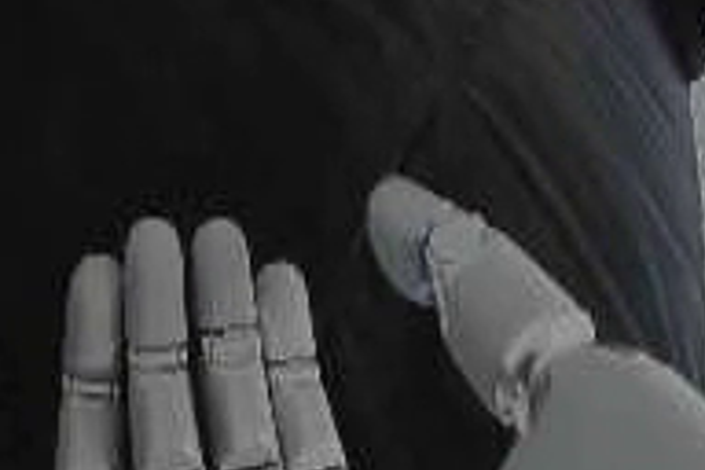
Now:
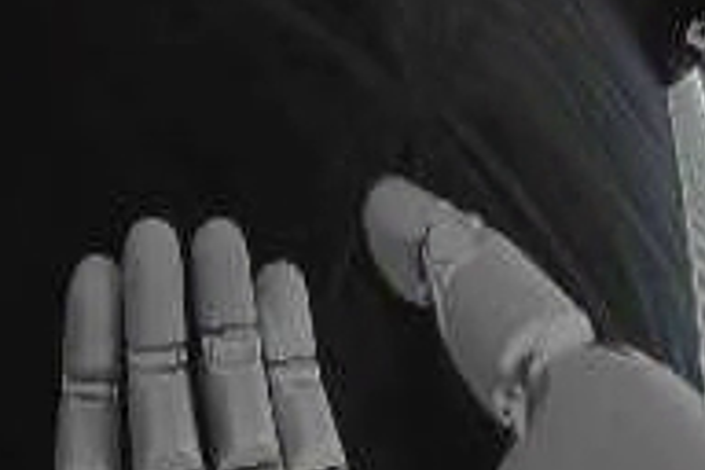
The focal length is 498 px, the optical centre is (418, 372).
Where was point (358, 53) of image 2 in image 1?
[384, 25]
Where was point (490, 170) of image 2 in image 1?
[511, 150]
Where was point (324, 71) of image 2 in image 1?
[351, 40]
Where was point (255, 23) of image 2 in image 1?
out of view
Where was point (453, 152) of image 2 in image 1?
[475, 129]
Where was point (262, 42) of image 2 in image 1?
[291, 7]
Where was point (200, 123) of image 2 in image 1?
[228, 82]
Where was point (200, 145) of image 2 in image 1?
[227, 103]
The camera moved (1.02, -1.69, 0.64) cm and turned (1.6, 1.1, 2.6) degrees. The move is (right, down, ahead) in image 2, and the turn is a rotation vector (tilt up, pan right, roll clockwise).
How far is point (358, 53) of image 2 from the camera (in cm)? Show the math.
Same point in image 1: (384, 25)
Lens distortion: too large to triangulate
Estimated depth ≈ 84.7 cm
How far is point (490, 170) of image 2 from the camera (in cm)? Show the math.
Same point in image 1: (511, 150)
Lens distortion: too large to triangulate
Estimated depth ≈ 109.5 cm
